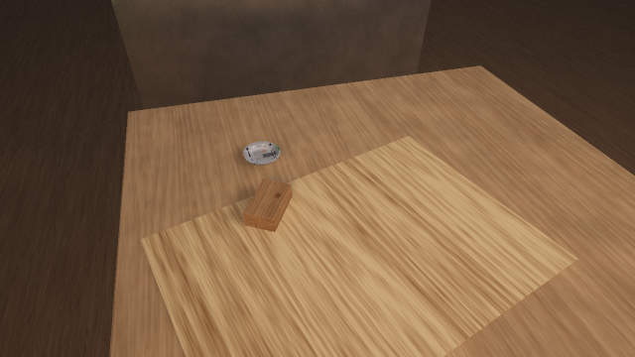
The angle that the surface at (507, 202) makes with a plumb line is 86°.
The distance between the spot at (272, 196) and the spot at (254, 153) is 11.3 cm.
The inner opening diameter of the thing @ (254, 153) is 4.6 cm.
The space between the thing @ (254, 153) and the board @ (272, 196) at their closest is 4.3 cm.
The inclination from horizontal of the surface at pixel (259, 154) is 2°.
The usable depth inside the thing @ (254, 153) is 0.7 cm.
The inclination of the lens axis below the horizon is 41°.
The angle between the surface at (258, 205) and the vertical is 90°.
